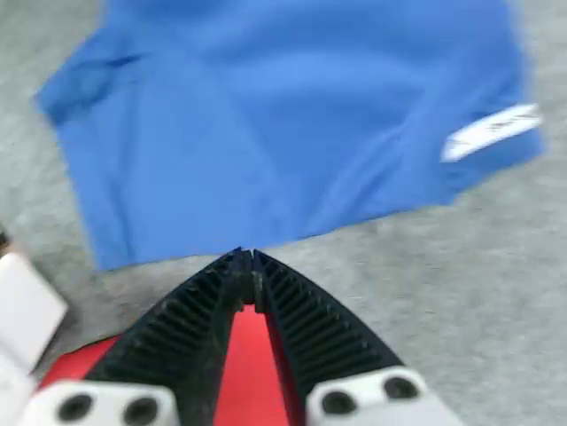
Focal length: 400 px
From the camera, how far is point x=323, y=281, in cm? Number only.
24.5
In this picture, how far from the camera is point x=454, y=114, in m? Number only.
0.209
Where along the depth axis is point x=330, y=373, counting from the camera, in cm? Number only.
8.4
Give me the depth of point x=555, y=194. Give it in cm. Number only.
23.1
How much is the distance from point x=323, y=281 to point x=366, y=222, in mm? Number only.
46
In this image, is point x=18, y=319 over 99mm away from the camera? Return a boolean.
True
